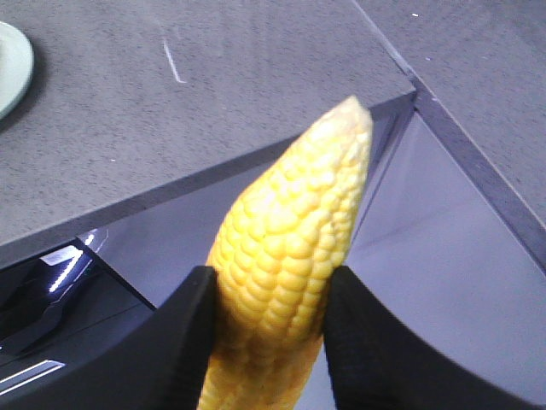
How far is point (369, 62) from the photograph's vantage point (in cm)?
52.5

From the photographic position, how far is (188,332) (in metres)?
0.083

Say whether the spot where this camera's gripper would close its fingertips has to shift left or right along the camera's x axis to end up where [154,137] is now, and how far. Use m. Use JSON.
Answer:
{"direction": "left", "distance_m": 0.136}

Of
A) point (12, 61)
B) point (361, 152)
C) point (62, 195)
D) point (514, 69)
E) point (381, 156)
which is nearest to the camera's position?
point (361, 152)

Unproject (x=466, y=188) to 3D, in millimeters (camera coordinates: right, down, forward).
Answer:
(241, -5, 529)

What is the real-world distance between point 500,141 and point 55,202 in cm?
47.7

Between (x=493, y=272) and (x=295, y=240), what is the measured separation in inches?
21.43

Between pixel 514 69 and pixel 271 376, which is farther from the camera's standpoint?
pixel 514 69

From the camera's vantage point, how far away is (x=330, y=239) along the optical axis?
105 millimetres

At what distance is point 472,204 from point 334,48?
26.2 cm

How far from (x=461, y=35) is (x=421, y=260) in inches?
14.40

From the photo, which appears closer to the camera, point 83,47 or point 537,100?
point 537,100

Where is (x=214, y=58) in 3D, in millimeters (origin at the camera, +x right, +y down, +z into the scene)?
(-75, -174, 548)

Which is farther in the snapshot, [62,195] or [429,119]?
[429,119]

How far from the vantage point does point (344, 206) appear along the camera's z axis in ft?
0.348

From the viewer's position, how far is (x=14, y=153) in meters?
0.488

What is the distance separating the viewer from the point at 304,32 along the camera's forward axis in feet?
1.840

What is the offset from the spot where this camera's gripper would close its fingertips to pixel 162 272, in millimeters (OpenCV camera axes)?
(-187, 106, 600)

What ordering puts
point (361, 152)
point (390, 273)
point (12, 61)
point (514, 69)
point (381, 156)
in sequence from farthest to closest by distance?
point (390, 273)
point (381, 156)
point (12, 61)
point (514, 69)
point (361, 152)

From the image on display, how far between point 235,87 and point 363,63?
0.160 metres

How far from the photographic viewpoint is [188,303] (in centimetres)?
9.2

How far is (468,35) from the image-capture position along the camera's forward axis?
20.98 inches

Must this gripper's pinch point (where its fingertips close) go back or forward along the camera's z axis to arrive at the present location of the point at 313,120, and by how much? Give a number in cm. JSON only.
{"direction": "forward", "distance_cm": 36.6}

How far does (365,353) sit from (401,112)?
54.0 cm

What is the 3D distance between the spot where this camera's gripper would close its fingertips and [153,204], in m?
0.365

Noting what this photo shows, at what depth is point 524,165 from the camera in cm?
43.6

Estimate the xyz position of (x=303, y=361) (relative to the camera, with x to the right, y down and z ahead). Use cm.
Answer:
(0.9, 4.7, 11.9)
